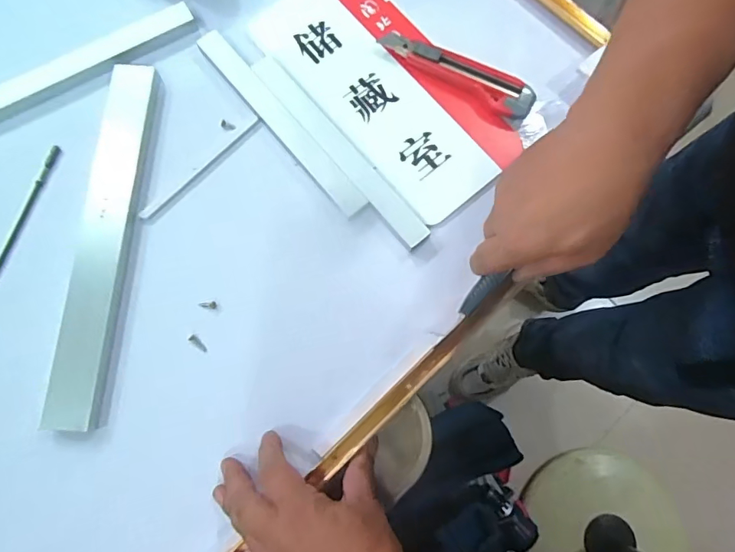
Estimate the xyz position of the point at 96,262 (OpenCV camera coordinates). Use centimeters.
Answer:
(-25.4, -1.3, 42.5)

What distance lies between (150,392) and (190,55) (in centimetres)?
34.2

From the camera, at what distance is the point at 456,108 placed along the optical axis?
1.531ft

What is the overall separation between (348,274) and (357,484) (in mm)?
181

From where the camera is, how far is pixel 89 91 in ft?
1.530

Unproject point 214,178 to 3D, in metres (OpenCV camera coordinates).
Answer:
(-0.151, -0.097, 0.450)

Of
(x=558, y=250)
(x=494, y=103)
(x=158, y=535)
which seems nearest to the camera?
(x=558, y=250)

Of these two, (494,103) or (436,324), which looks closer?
(436,324)

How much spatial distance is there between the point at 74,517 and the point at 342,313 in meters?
0.294

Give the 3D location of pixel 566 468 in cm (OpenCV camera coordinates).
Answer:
(49.0, 47.5, 112.2)

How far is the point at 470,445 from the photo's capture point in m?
0.819

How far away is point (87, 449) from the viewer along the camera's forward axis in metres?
0.403

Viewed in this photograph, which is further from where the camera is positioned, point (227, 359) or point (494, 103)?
point (494, 103)

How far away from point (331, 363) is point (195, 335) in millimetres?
127

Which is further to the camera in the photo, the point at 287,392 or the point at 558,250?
the point at 287,392

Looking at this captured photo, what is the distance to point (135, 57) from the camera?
471 millimetres

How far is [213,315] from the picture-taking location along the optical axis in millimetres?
420

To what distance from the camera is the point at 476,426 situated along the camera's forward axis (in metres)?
0.844

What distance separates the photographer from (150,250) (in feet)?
1.401

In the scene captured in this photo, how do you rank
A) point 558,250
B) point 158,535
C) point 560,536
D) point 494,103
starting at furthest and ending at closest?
1. point 560,536
2. point 494,103
3. point 158,535
4. point 558,250

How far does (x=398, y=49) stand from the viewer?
46.9 centimetres

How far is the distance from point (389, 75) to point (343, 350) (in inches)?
11.23

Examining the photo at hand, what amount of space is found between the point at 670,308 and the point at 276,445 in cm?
59.8
